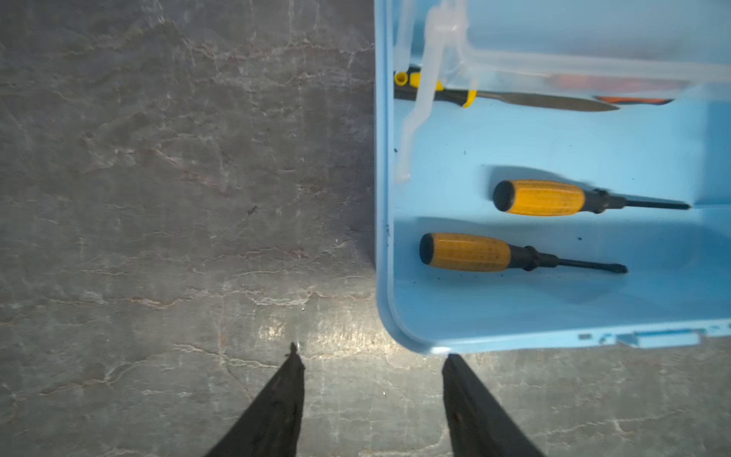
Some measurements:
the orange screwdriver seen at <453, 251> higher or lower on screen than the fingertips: higher
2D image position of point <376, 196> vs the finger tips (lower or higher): higher
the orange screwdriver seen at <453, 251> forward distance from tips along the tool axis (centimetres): 7.3
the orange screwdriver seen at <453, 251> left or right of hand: right
